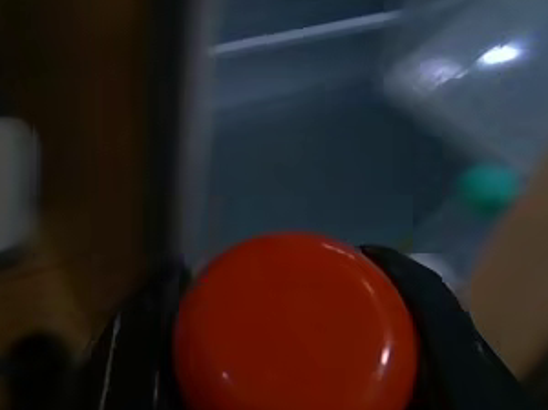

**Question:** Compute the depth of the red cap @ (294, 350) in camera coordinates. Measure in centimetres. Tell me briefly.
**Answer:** Roughly 7.7 cm.

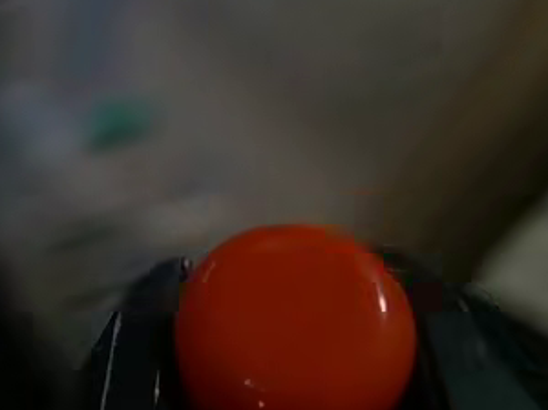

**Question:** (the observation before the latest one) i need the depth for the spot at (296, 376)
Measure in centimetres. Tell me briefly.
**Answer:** Around 7.6 cm.

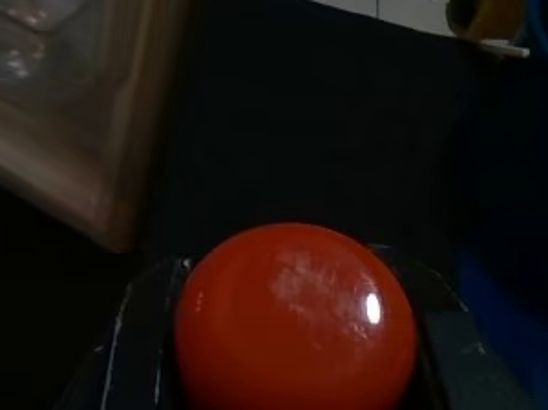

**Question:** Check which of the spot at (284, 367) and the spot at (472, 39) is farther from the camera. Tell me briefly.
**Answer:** The spot at (472, 39), I'd say.

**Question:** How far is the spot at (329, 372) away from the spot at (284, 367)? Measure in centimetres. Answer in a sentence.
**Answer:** It's about 0.4 cm.

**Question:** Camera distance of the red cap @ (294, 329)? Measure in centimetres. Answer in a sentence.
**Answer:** Its depth is about 7.4 cm.

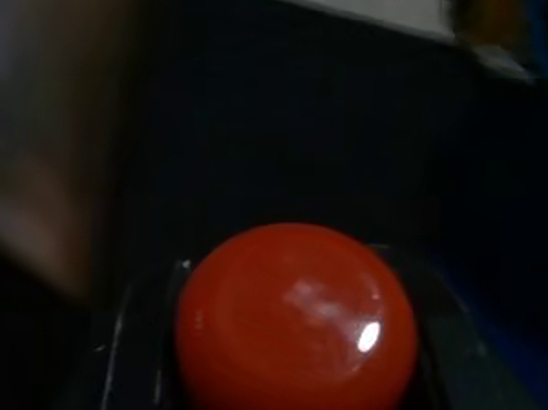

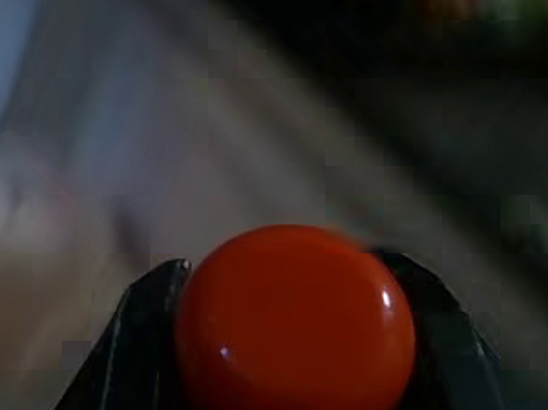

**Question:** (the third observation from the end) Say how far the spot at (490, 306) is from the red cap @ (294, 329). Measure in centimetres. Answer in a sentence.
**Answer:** I get 86.0 cm.

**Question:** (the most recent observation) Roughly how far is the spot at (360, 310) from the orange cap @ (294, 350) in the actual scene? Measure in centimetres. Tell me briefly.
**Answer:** Around 0.8 cm, point to point.

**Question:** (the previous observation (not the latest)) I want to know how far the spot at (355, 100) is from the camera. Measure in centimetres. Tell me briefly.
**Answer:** Roughly 94.6 cm from the viewpoint.

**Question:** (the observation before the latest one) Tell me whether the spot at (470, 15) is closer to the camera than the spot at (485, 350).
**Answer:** No.

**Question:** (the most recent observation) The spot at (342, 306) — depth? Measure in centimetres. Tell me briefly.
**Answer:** Around 7.9 cm.

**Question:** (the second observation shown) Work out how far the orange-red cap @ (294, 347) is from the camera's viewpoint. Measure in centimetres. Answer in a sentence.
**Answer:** I'd say 7.4 cm.

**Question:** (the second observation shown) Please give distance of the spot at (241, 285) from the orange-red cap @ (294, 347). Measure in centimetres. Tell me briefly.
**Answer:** ~0.9 cm

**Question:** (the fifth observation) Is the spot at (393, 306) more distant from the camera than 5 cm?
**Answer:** Yes.

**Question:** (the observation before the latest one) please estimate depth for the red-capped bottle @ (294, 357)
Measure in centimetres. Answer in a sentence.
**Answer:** I'd say 7.1 cm.

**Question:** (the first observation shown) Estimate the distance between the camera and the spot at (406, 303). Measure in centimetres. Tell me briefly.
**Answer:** 8.7 cm.

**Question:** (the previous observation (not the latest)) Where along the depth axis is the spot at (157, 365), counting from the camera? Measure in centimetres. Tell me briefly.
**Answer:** Roughly 7.4 cm from the viewpoint.

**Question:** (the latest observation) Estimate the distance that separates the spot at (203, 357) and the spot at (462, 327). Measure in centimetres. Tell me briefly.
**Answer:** roughly 2.9 cm

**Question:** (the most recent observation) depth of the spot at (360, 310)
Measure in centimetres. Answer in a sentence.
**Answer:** The depth is 7.9 cm.

